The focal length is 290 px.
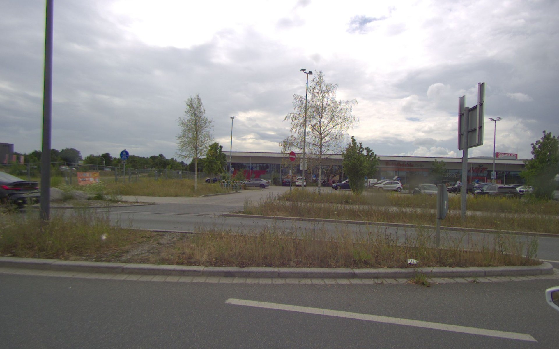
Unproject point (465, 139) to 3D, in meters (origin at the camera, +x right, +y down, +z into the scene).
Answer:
(6.93, -1.33, 10.78)

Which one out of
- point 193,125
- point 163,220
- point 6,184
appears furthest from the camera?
point 193,125

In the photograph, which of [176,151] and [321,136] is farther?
[176,151]

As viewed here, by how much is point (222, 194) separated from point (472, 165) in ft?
204

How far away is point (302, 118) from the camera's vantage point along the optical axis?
60.3ft

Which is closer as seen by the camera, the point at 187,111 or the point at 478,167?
the point at 187,111

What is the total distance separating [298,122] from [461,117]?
10083 mm

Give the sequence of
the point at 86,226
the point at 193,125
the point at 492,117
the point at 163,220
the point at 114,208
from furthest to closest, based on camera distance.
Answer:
the point at 492,117 > the point at 193,125 > the point at 114,208 > the point at 163,220 > the point at 86,226

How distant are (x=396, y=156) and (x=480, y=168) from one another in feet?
64.8

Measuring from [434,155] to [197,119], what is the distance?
5224 cm

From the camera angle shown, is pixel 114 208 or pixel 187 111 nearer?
pixel 114 208

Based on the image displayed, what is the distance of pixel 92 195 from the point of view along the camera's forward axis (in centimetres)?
1390

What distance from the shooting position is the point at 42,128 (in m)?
5.40

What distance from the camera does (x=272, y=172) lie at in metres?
57.7

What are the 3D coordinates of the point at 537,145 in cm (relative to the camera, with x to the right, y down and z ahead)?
(1807, -211, 2026)

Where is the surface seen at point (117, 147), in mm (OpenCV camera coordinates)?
(-10311, -1755, 18016)

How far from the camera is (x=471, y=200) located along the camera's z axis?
50.0 feet

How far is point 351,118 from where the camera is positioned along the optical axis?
18.2 meters

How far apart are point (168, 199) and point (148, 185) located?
23.3 feet

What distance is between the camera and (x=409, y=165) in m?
62.6

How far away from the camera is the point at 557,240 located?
764 cm

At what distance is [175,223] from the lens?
7.96 metres

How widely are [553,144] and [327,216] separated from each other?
20.1 m
